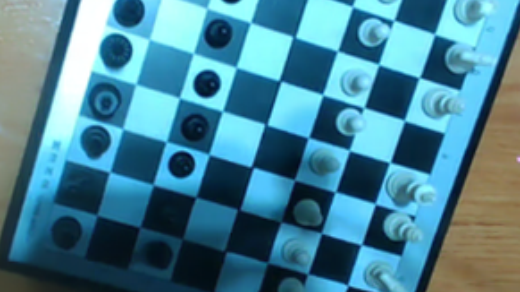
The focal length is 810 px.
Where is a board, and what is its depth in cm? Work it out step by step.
Pixel: (199, 99)
Edge pixels: (55, 53), (467, 170)
Apparent size = sqrt((467 - 55)^2 + (170 - 53)^2) = 428 px
Physical size ≈ 21.9 cm
Distance from the camera = focal length * physical size / apparent size = 810 * 21.9 / 428 = 41.4 cm
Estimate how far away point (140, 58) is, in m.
0.390
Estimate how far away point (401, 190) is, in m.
0.415
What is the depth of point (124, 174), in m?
0.398
